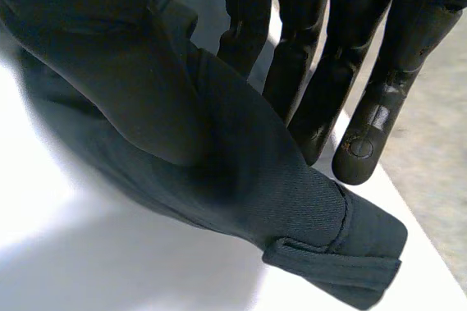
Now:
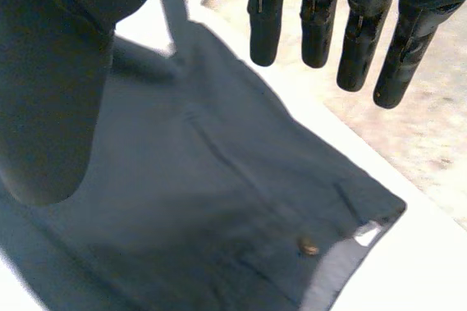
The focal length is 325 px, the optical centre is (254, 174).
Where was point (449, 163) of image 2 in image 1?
[401, 133]
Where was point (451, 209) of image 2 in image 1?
[392, 173]
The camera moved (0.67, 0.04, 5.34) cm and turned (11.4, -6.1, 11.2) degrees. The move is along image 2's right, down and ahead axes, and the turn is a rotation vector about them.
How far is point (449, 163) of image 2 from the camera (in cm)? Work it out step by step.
In image 1: (401, 133)
Lens distortion: small
Corrected for the turn = (401, 133) rotated by (-11.4, 6.1, -11.2) degrees = (437, 165)
Disparity in x = 437 - 449 = -12 px
Pixels from centre = 437 - 254 = 183 px
Depth = (focal length * move right - pixels from centre * move ahead) / disparity = (325 * 0.67 - 183 * 5.34) / (-12) = (217.75 - 977.22) / (-12) = -759.47 / (-12) = 63.3 cm
